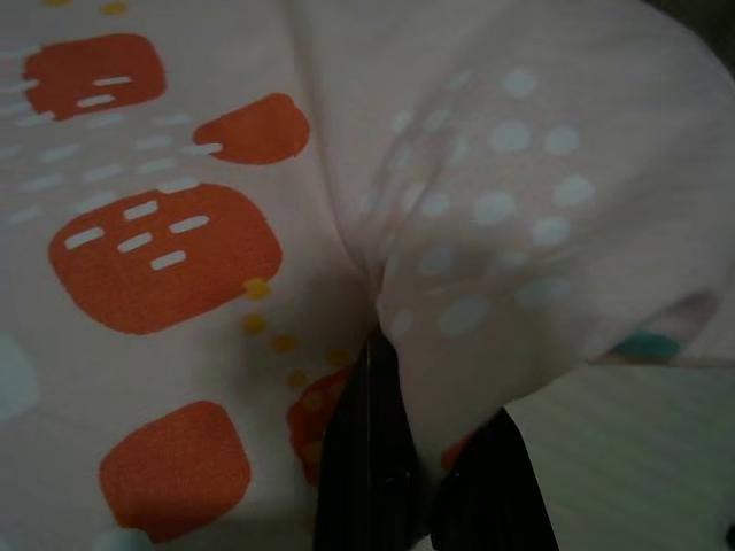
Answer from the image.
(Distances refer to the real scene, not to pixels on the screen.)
<question>Work out how far the spot at column 394, row 211 is from the spot at column 315, row 310. Answer in a sentence.</question>
<answer>The spot at column 315, row 310 lies at a distance from the spot at column 394, row 211 of about 0.026 metres.</answer>
<question>Of the spot at column 315, row 310 and the spot at column 485, row 316, which one is farther from the camera? Answer in a sentence.</question>
<answer>Of the spot at column 485, row 316 and the spot at column 315, row 310, the more remote from the camera is the spot at column 315, row 310.</answer>
<question>the depth at the spot at column 217, row 48? Answer in a sentence.</question>
<answer>Seen from the camera, the spot at column 217, row 48 lies at a depth of 0.123 metres.</answer>
<question>Estimate depth: the spot at column 493, row 177. Answer in a sentence.</question>
<answer>In camera coordinates, the spot at column 493, row 177 has a depth of 0.080 metres.</answer>
<question>How far back from the lens is the spot at column 403, row 141? Answer in a sentence.</question>
<answer>From the lens, the spot at column 403, row 141 is about 0.096 metres away.</answer>
<question>How far is the spot at column 394, row 211 from where the picture was taken? Answer in a sentence.</question>
<answer>The distance from the camera to the spot at column 394, row 211 is 0.093 metres.</answer>
<question>Compute the depth of the spot at column 634, row 474 in camera coordinates. Answer in a sentence.</question>
<answer>The range from the camera to the spot at column 634, row 474 is 0.140 metres.</answer>
